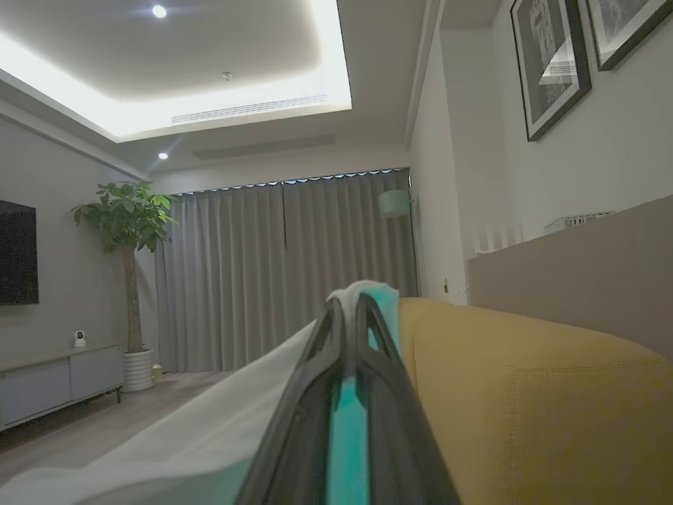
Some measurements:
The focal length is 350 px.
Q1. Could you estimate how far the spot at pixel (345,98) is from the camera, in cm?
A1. It's about 309.5 centimetres away.

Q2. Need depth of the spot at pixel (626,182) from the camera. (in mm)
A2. That's 967 millimetres.

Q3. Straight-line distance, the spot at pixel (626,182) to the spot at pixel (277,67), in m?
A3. Looks like 2.485 metres.

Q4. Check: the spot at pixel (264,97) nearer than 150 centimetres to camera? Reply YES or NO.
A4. NO.

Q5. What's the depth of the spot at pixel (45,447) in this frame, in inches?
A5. It's about 76.9 inches away.

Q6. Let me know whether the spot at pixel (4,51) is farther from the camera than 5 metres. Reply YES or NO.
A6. NO.

